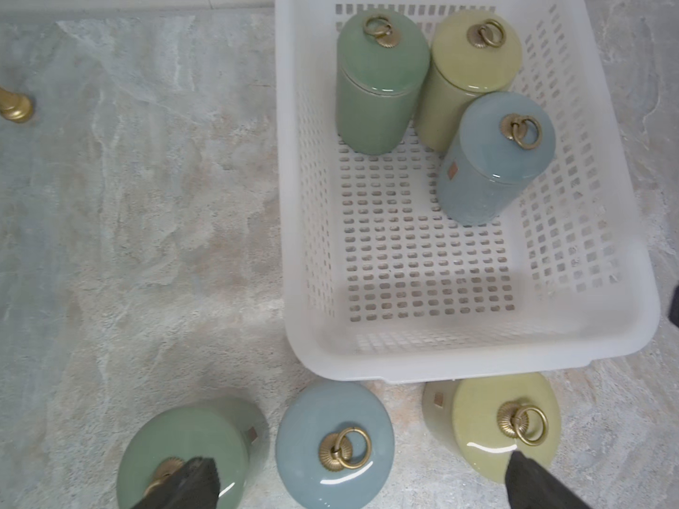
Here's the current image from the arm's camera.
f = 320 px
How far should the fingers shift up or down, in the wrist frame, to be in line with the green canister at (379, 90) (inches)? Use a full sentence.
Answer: In the wrist camera image, the vertical offset of the green canister at (379, 90) from the gripper's pointing line is 4.2 inches up.
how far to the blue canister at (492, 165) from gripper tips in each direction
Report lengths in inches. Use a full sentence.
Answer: Getting the fingertips onto the blue canister at (492, 165) requires moving 4.0 inches to the right, 2.2 inches up and 8.1 inches forward.
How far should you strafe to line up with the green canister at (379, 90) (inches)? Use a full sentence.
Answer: The side offset from the fingertips to the green canister at (379, 90) works out to 0.5 inches to the right.
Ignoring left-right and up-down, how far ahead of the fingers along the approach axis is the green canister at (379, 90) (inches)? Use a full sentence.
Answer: The axial distance from the jaws to the green canister at (379, 90) is 9.4 inches.
